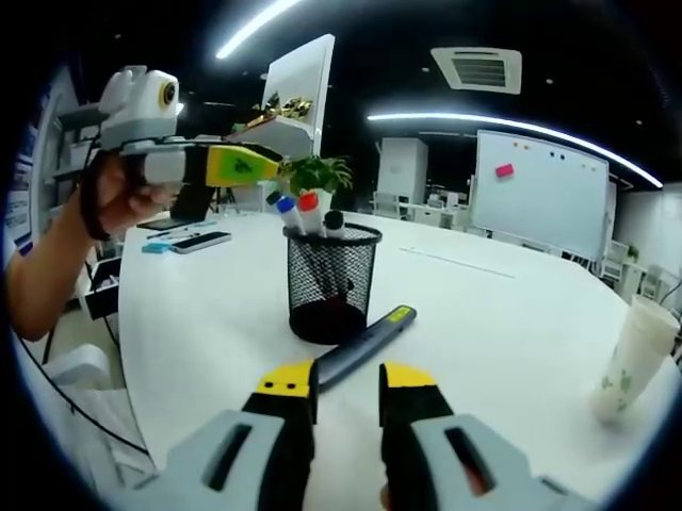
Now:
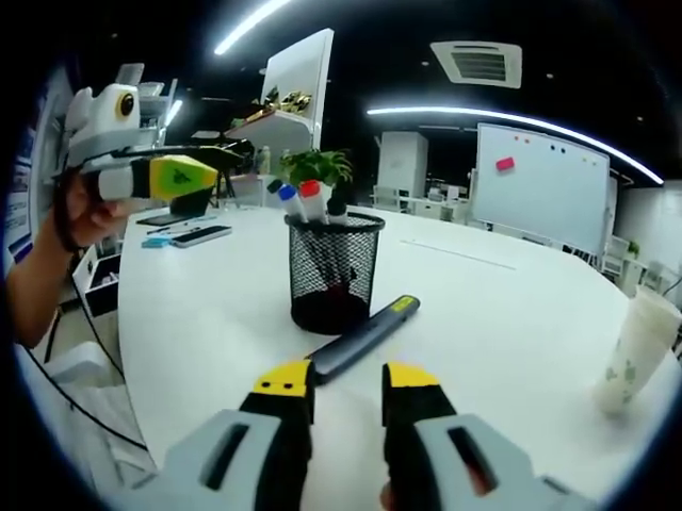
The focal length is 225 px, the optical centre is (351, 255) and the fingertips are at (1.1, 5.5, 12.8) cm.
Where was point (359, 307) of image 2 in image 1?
[356, 317]
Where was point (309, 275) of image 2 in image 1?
[307, 286]
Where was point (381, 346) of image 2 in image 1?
[377, 356]
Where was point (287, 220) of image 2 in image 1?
[285, 232]
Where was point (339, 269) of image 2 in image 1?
[336, 282]
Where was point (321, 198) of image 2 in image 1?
[319, 212]
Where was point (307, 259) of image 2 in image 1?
[305, 271]
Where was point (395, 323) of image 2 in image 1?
[392, 333]
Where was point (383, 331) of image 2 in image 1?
[379, 342]
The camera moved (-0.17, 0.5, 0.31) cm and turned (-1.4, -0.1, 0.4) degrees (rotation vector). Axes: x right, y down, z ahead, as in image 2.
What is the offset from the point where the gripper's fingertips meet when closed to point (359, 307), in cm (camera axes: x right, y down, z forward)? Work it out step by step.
In image 1: (356, 317)
Lens distortion: small
With the camera's turn undone = (356, 317) rotated by (1.4, 0.1, -0.4) degrees = (357, 311)
Disparity in y = 311 - 307 = 4 px, too small to triangulate
Estimated depth ≈ 19.3 cm
Right of the camera = (x - centre x) · depth / focal length = (359 - 351) · 19.3 / 225 = 0.7 cm
Down from the camera = (y - centre y) · depth / focal length = (307 - 255) · 19.3 / 225 = 4.5 cm
From the fingertips = (right, down, depth) - fingertips = (0.7, 4.5, 19.3) - (1.1, 5.5, 12.8) = (-0.4, -1.0, 6.5) cm
Between the fingers? no
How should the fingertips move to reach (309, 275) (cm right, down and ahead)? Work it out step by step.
In image 1: (307, 286)
Lens distortion: small
With the camera's turn undone = (307, 286) rotated by (1.4, 0.1, -0.4) degrees = (308, 281)
Disparity in y = 281 - 275 = 6 px, too small to triangulate
Estimated depth ≈ 17.6 cm
Right of the camera = (x - centre x) · depth / focal length = (309 - 351) · 17.6 / 225 = -3.3 cm
Down from the camera = (y - centre y) · depth / focal length = (275 - 255) · 17.6 / 225 = 1.6 cm
From the fingertips = (right, down, depth) - fingertips = (-3.3, 1.6, 17.6) - (1.1, 5.5, 12.8) = (-4.4, -3.9, 4.8) cm
Between the fingers? no
